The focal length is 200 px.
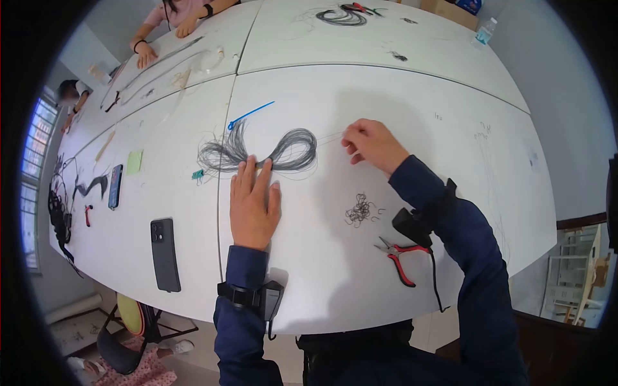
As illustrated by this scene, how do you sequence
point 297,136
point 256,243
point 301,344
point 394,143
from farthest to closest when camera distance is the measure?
1. point 301,344
2. point 297,136
3. point 256,243
4. point 394,143

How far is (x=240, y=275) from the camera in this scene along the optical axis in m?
0.28

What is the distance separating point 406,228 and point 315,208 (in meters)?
0.16

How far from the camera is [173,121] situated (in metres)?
0.37

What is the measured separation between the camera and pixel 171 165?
35.8 centimetres

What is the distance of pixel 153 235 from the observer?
327 mm

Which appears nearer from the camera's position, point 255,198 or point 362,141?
point 362,141

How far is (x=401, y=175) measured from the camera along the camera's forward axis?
26.7 centimetres

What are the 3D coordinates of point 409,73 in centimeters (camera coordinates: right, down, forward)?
(23.7, -35.2, 41.3)

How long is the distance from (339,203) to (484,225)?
0.833 ft

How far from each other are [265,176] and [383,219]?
0.738ft

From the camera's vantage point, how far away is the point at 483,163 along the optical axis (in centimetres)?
38.3

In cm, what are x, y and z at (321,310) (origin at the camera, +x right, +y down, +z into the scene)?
(-0.1, 19.9, 32.7)

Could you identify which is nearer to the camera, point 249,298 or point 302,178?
point 249,298

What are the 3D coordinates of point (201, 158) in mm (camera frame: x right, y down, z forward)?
(-261, -98, 364)

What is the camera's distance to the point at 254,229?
11.75 inches

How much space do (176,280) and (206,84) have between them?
490 mm

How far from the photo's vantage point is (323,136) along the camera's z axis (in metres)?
0.37

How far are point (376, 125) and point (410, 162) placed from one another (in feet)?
0.27

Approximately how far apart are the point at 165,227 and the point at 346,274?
394mm

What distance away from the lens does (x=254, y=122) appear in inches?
14.85

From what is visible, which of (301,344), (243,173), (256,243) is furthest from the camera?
(301,344)

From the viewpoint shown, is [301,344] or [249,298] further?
[301,344]
